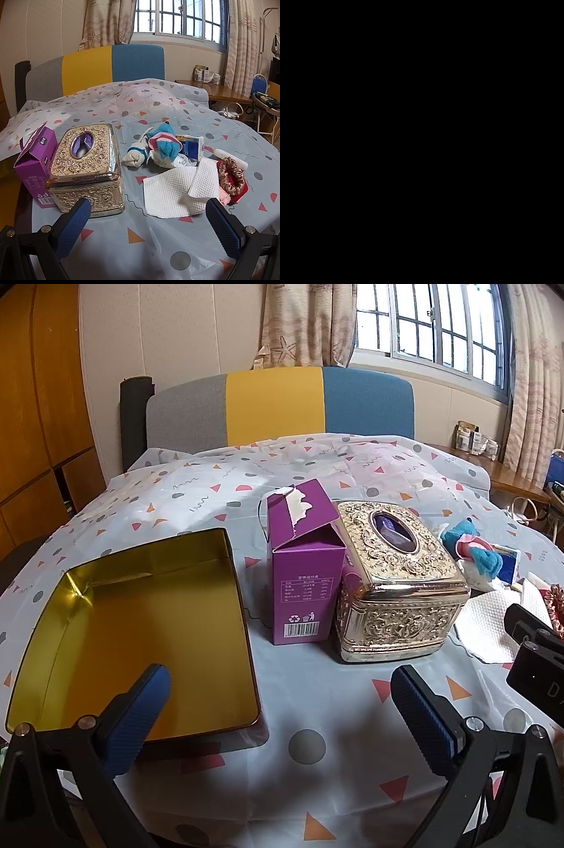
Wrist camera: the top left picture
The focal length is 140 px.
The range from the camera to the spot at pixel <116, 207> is 21.8 centimetres.
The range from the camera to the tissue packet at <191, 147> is 32.3 centimetres.
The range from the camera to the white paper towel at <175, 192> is 25.4 centimetres.
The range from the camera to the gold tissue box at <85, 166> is 19.3 centimetres.
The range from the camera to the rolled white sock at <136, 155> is 31.2 centimetres.
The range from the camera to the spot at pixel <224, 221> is 6.7 centimetres.
